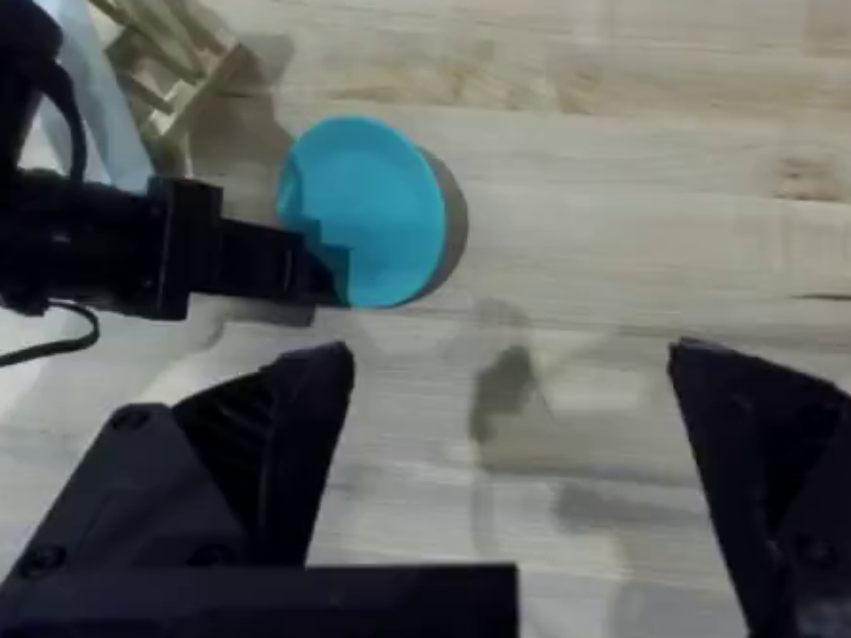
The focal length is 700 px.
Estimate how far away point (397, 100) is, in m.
0.45
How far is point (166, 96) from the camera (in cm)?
44.7
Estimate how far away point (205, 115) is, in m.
0.46
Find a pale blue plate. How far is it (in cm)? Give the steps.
Pixel: (359, 195)
Opposite edges: (307, 130), (427, 284)
Size in the image = √((427 - 307)² + (284 - 130)²) = 195 px
Physical size ≈ 11.4 cm
Distance = focal length × physical size / size in the image = 700 × 11.4 / 195 = 40.9 cm
